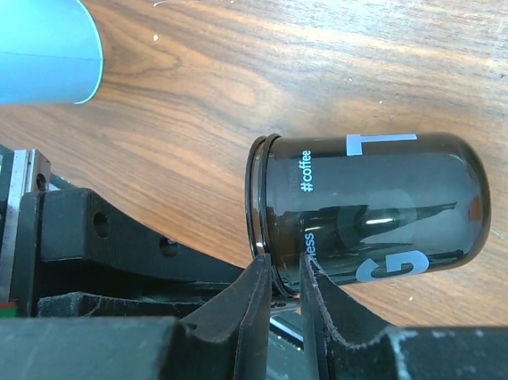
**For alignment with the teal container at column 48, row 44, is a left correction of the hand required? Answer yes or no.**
Yes

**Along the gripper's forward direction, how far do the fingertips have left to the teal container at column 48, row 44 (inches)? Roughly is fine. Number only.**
9

